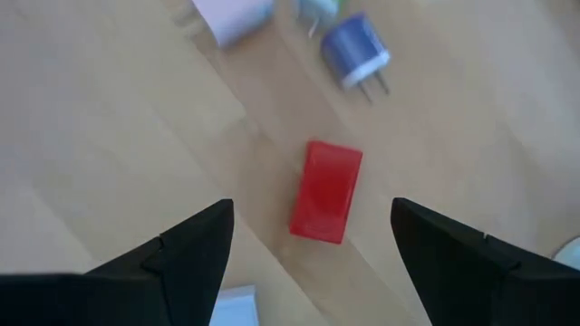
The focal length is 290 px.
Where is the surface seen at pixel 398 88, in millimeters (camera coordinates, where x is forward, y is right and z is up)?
(205, 77, 51)

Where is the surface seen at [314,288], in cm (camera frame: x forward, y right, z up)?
(20.7, 1.9, -9.0)

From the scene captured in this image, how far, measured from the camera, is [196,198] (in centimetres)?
19.8

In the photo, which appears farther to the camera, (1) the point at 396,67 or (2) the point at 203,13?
(1) the point at 396,67

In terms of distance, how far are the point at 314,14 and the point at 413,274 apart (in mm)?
158

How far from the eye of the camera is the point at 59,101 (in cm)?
18.8

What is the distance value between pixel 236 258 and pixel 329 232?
67mm

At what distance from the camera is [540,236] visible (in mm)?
219

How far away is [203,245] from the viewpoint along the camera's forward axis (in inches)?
3.06

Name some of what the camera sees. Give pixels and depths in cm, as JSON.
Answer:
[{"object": "dark purple plug", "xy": [355, 47], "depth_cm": 17.3}, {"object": "red block", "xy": [324, 190], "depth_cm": 18.8}]

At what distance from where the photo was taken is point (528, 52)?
8.31 inches

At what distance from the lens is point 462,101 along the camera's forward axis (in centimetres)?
20.9

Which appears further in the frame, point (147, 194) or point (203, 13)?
point (147, 194)

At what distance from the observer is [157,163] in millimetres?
195

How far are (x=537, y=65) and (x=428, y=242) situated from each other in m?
0.213

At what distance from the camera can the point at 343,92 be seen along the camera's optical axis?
0.663ft

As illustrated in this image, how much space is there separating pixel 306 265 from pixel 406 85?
0.473ft
